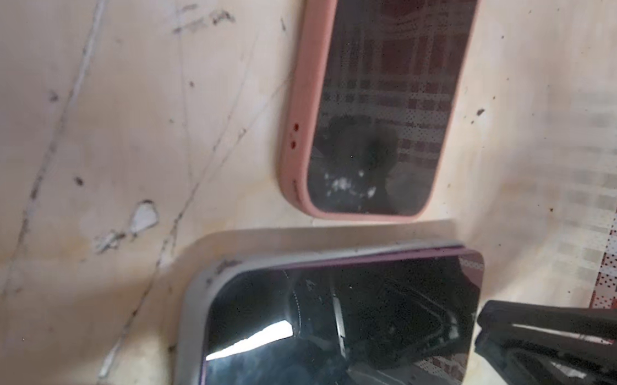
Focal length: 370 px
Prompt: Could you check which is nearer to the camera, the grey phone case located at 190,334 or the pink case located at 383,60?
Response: That's the grey phone case.

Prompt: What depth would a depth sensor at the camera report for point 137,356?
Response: 8.9 cm or so.

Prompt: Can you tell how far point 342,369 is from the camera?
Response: Maybe 12.4 cm.

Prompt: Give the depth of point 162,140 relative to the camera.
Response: That's 8.5 cm.

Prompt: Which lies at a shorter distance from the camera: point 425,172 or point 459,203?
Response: Should be point 425,172.

